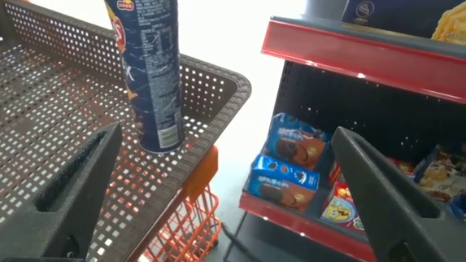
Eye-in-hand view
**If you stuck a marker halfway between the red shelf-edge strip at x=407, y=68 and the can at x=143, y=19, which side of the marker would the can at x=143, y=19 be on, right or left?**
left

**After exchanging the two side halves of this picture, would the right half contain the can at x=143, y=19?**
yes

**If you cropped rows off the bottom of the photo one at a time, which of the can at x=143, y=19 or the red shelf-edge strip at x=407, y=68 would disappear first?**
the red shelf-edge strip

